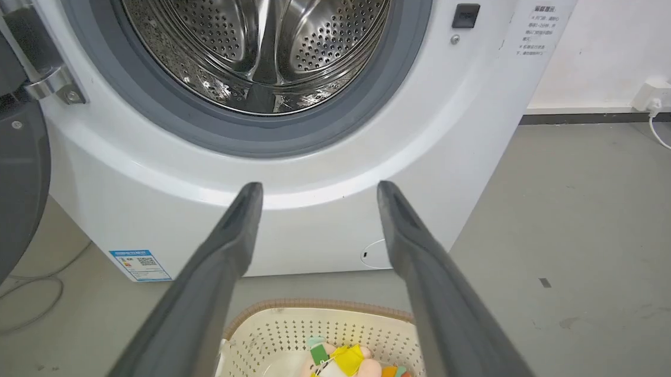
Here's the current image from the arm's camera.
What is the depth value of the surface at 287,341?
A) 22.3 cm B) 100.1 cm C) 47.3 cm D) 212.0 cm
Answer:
C
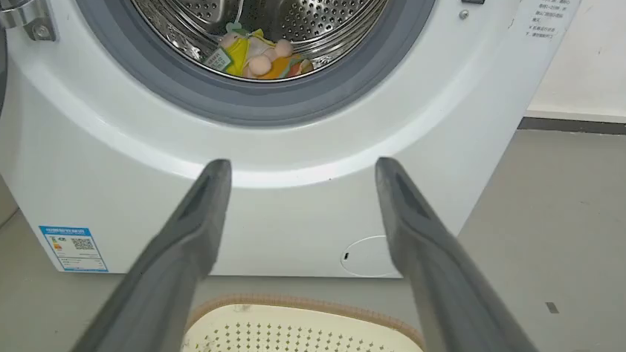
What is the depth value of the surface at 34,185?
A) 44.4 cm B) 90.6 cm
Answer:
A
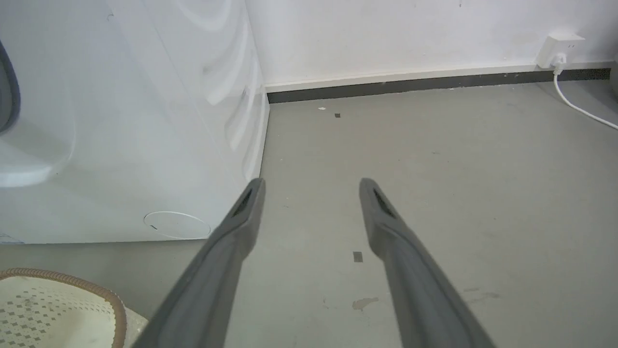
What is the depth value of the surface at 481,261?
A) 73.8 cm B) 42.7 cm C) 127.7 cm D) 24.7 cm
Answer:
B
